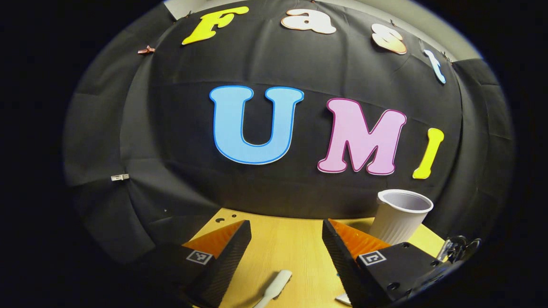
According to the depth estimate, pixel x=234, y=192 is 61.2 cm from the camera.
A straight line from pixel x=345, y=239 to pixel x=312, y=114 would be 45.6 cm long.
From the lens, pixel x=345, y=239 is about 9.3 cm away.
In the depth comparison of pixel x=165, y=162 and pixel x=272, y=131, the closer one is pixel x=272, y=131.
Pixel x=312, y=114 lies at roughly 48.0 cm from the camera.
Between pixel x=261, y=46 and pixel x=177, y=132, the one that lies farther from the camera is pixel x=177, y=132.
